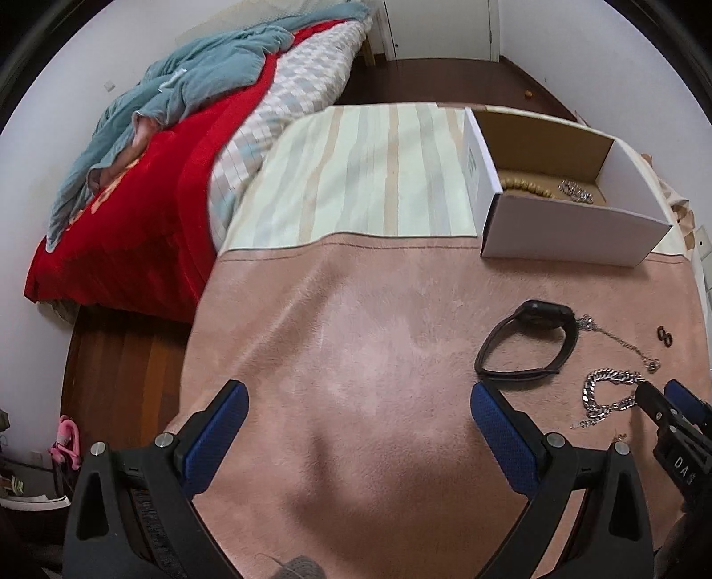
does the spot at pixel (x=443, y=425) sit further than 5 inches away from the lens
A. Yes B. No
A. Yes
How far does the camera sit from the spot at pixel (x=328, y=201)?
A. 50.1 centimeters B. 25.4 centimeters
B. 25.4 centimeters
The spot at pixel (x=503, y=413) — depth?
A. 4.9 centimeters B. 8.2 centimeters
B. 8.2 centimeters
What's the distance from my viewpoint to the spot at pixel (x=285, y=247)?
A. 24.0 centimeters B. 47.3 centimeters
A. 24.0 centimeters
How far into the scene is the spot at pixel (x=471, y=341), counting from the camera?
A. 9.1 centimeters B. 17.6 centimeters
B. 17.6 centimeters
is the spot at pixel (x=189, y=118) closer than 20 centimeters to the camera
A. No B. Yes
A. No
